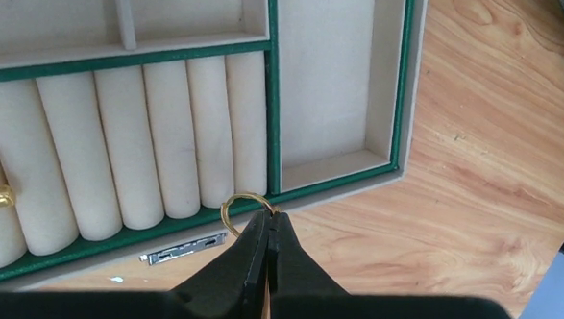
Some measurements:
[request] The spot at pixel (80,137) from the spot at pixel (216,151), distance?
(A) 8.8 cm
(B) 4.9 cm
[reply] (B) 4.9 cm
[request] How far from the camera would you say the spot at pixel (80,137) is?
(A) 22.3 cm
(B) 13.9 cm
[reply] (B) 13.9 cm
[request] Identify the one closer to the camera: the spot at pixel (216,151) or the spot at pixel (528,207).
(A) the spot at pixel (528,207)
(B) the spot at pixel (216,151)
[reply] (B) the spot at pixel (216,151)
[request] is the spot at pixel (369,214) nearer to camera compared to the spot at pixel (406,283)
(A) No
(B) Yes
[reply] (B) Yes
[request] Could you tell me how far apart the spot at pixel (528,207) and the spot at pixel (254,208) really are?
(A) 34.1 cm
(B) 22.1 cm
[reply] (A) 34.1 cm
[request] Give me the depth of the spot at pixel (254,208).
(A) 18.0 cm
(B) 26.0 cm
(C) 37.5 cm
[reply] (A) 18.0 cm
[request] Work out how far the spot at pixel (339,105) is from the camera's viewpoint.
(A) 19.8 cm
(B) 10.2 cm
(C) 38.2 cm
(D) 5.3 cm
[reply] (A) 19.8 cm
